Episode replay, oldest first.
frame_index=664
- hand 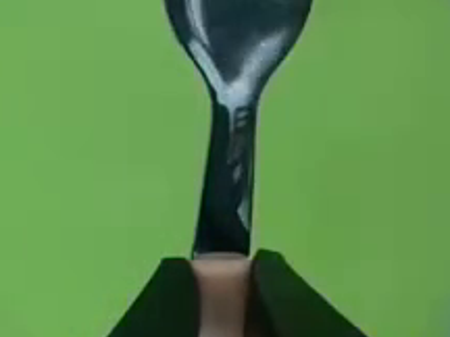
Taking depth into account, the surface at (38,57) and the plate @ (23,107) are 20 mm apart.
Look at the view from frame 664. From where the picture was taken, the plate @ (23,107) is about 256 mm away.
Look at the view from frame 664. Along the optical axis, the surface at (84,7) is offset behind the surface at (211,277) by 147 mm.
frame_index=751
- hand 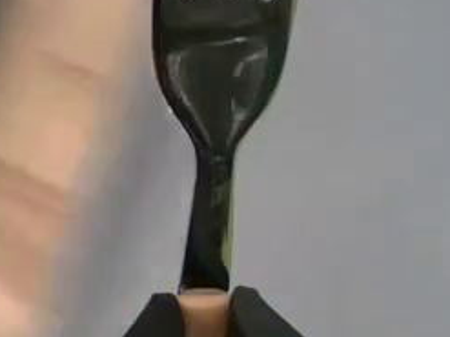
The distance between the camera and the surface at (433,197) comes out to 159 mm.
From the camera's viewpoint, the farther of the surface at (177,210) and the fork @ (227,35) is the surface at (177,210).
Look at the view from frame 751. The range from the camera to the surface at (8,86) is 284 mm.
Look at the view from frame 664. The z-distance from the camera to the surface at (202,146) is 238 mm.
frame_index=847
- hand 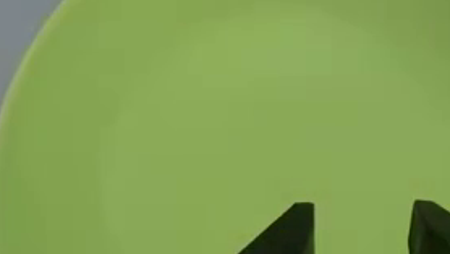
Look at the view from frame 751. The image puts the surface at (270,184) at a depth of 188 mm.
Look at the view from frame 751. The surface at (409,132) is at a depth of 167 mm.
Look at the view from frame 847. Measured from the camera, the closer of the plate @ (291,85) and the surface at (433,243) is the surface at (433,243).
